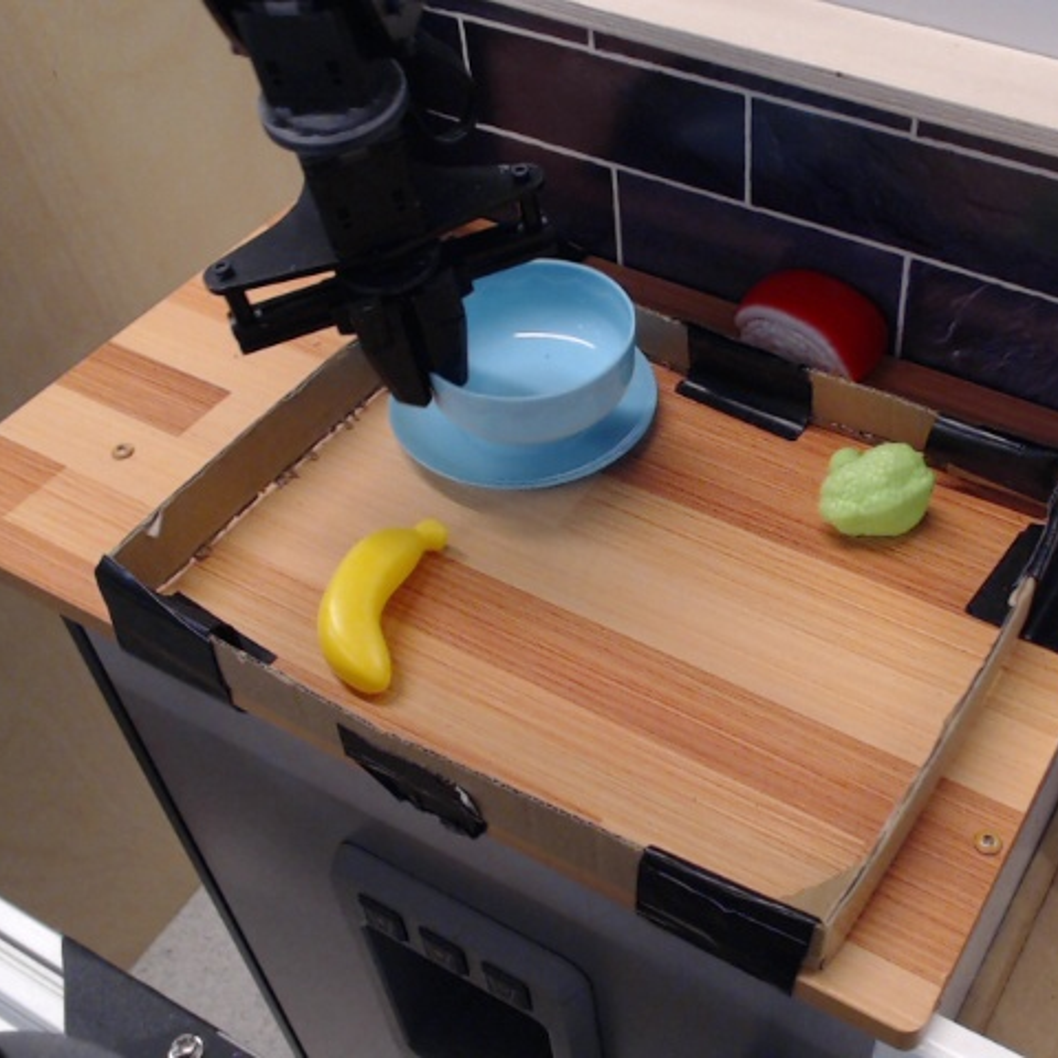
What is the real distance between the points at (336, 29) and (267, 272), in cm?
8.2
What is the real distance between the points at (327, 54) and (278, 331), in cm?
9.7
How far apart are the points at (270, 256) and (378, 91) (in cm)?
6.4
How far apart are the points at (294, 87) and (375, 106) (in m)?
0.02
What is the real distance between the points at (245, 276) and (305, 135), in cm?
5.5
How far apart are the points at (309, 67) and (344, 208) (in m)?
0.04
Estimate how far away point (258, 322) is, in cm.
40.6
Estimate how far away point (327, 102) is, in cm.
35.6
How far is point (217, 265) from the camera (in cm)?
39.6
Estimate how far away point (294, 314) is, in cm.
40.9
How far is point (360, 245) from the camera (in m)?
0.39
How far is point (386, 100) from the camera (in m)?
0.36
